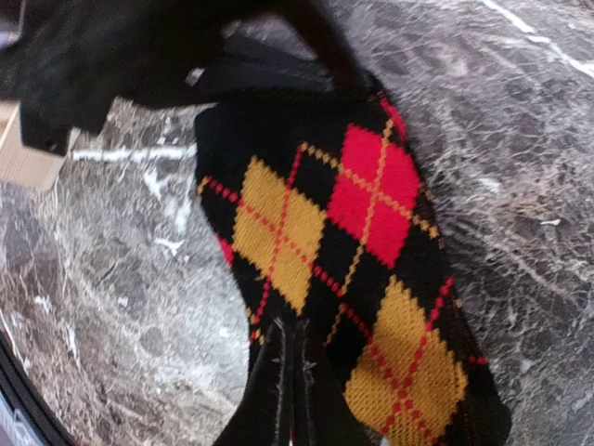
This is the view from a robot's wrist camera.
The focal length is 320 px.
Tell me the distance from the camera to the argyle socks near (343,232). About 111 millimeters.
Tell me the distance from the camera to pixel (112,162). About 169 millimeters.
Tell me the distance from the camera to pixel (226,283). About 134 millimeters.
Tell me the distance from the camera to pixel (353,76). About 101 millimeters.
